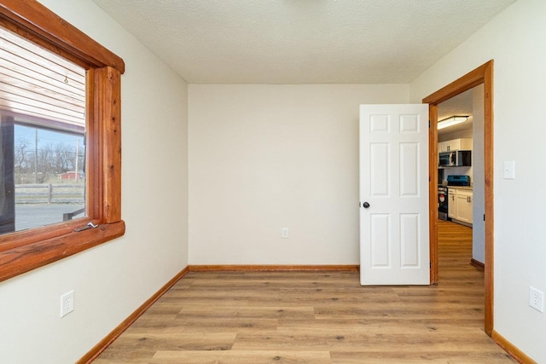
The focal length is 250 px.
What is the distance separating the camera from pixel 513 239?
5.78 feet

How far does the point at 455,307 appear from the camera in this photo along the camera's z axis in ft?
7.64

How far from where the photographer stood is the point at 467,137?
657 cm

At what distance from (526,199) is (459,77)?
48.8 inches

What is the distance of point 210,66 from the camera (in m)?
2.74

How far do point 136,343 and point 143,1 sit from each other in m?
2.43

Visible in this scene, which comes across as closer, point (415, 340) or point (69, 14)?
point (69, 14)

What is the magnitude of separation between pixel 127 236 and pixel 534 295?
292 cm

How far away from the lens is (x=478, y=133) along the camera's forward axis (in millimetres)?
3471

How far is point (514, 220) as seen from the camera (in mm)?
1749

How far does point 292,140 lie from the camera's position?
325 centimetres

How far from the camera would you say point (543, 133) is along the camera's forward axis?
155 cm

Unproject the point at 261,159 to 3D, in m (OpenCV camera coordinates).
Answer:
(-0.15, -0.29, 3.27)

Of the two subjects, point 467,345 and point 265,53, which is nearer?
point 467,345

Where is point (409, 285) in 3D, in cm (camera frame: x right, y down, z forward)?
(151, 114, 279)

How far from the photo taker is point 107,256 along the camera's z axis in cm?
187

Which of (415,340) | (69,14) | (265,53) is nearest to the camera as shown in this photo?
(69,14)

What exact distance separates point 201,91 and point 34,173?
2159mm

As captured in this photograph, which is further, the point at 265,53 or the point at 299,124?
the point at 299,124

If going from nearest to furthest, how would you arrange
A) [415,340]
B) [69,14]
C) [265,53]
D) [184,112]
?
1. [69,14]
2. [415,340]
3. [265,53]
4. [184,112]

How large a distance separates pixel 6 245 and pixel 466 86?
3388 mm

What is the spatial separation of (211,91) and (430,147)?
271 cm

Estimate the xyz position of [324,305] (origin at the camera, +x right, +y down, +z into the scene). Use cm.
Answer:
(48, 116, 236)
